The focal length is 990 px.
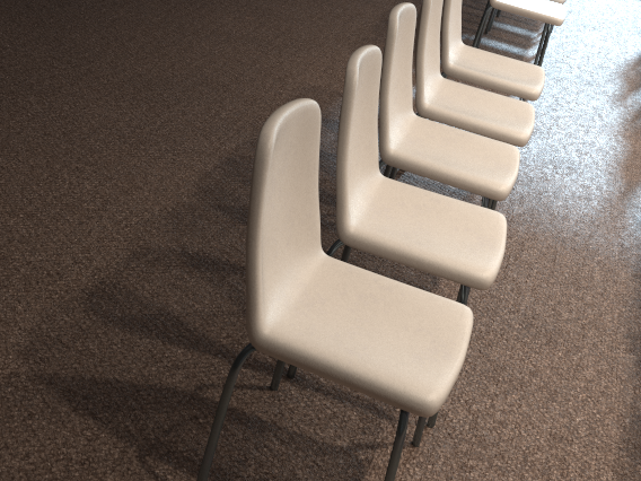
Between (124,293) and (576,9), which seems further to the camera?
(576,9)

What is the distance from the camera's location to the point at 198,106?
4472mm

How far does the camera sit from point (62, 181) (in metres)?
3.58

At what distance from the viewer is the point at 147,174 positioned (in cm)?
377

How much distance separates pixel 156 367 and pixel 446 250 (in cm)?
85

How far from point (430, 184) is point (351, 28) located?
2.21 metres

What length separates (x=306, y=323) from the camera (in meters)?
2.26

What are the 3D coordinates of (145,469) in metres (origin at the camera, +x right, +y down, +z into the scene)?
(-0.41, 0.53, 2.43)

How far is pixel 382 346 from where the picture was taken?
2257 millimetres

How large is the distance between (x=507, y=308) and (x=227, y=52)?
96.0 inches

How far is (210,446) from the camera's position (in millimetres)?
2279

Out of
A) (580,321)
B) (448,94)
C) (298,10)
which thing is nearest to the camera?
(580,321)

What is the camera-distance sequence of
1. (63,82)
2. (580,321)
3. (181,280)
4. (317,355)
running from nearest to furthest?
(317,355) → (181,280) → (580,321) → (63,82)

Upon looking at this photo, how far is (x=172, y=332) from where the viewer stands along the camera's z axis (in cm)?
293

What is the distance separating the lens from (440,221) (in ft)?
9.48

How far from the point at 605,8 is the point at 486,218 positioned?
6.25m

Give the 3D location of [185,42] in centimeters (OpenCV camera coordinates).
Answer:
(-72, -106, 523)

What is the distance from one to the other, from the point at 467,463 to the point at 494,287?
1.00m

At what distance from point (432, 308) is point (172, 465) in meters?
0.73

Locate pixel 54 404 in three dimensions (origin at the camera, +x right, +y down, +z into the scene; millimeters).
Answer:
(-663, 403, 2557)

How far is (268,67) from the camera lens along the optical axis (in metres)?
5.16

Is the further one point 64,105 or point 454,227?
point 64,105

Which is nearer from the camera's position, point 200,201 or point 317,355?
point 317,355
